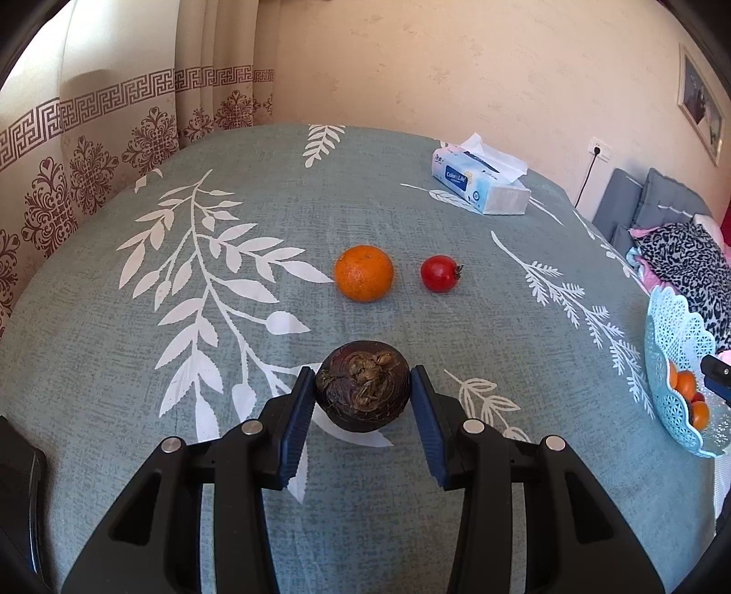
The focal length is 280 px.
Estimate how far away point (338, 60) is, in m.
0.737
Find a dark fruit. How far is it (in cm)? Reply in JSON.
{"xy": [362, 386], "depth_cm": 10.5}
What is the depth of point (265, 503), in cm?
9.7
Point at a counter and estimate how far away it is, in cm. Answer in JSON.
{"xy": [389, 182], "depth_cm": 33.3}
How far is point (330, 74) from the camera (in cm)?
77.8
